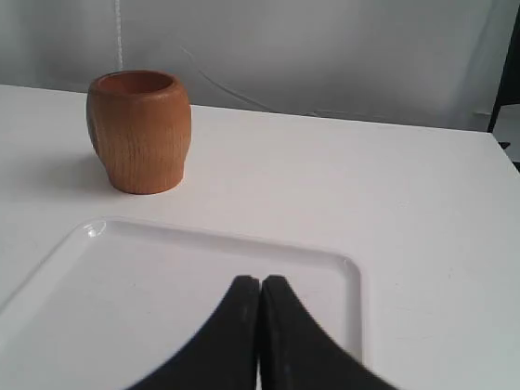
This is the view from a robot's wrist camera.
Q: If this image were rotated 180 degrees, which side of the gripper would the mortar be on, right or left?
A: Right.
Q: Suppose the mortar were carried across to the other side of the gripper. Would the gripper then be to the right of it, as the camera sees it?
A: No.
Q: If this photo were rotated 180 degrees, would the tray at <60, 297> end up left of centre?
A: No.
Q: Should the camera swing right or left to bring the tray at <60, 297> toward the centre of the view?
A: Left.
